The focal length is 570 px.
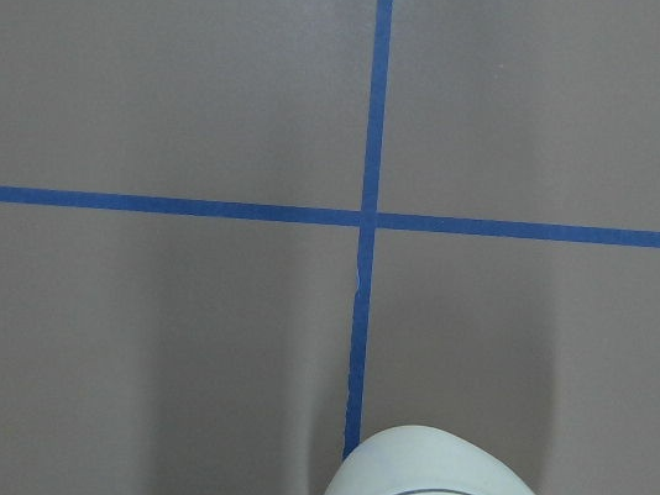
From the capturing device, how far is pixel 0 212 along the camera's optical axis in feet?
1.224

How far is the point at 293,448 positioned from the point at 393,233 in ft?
0.486

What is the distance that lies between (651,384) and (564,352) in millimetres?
58

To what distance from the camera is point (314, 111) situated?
364mm

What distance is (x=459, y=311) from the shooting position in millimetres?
357

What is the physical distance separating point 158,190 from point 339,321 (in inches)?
5.57

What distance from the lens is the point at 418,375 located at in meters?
0.357

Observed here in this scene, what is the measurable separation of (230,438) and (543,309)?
0.696 feet

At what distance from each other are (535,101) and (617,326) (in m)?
0.151

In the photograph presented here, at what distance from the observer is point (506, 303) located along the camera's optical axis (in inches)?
13.99

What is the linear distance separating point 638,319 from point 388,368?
0.160 metres

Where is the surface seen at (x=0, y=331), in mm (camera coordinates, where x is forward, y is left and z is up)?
(371, 208, -53)

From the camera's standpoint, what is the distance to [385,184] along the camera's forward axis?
361mm

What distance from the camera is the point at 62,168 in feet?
1.219

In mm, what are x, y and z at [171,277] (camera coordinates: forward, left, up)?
(366, 100, -19)

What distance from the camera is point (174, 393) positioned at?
365mm

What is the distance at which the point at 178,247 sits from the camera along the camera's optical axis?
0.367 metres

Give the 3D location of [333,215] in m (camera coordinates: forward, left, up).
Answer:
(0.362, -0.002, 0.020)
